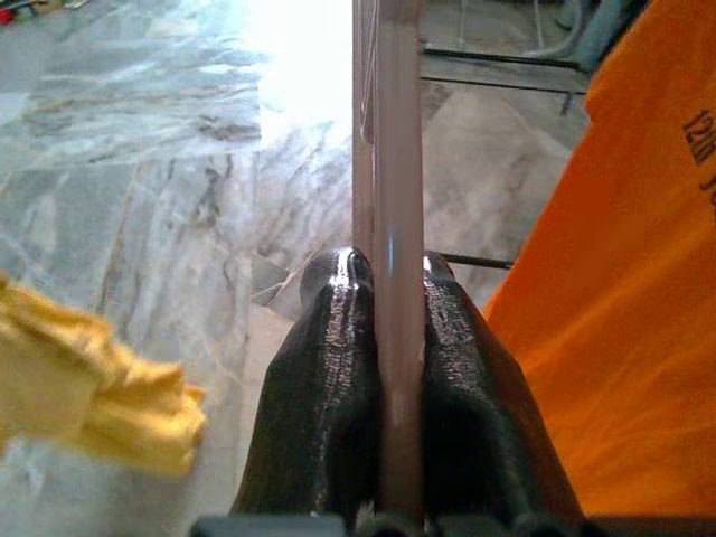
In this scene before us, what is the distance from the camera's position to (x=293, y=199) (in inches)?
41.87

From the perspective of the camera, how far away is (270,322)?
882 mm

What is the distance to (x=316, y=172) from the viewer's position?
111.5 centimetres

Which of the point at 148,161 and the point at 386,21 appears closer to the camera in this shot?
the point at 386,21

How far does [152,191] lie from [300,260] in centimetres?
41.1

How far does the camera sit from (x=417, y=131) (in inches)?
2.55

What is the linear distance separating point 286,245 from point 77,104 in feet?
2.589

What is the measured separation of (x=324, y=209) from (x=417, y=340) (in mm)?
995

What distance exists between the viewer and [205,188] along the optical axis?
1.081m

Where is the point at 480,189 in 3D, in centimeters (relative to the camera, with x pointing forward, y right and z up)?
(108.3, 29.3, 17.8)

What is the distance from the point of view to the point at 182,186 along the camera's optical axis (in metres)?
1.083

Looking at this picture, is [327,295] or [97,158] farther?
[97,158]

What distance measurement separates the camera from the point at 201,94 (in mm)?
1289

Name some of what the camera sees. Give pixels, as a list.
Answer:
- pink hanger [398, 169]

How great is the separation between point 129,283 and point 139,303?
0.058m

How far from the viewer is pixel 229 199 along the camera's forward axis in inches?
41.78

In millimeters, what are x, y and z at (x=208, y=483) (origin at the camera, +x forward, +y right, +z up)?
(722, -237, -348)

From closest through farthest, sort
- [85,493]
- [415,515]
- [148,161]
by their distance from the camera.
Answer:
1. [415,515]
2. [85,493]
3. [148,161]
